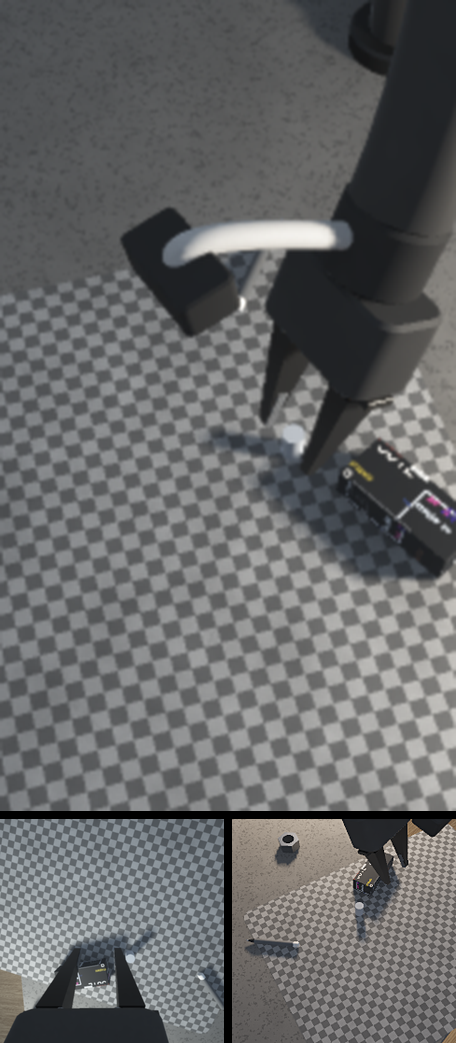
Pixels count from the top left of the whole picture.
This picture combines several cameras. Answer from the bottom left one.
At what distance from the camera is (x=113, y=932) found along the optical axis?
0.263 meters

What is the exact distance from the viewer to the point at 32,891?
0.849 ft

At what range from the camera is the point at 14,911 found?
10.52 inches

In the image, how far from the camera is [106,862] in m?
0.243

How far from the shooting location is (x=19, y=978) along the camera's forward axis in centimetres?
125.2

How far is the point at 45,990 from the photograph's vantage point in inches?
11.53

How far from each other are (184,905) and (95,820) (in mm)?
200

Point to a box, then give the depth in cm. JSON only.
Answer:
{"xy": [91, 974], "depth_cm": 25.0}

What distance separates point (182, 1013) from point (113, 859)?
30.7cm

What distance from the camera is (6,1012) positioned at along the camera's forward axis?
4.338 ft

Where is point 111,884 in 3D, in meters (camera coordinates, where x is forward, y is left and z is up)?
(0.248, 0.002, 0.079)

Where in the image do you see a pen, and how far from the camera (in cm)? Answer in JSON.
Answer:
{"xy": [212, 991], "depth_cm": 26.1}

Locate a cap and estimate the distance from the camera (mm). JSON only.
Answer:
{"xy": [129, 957], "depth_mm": 245}

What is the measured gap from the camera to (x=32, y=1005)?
30.1 centimetres

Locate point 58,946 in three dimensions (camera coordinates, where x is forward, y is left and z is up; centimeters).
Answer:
(27.4, 10.2, -2.9)
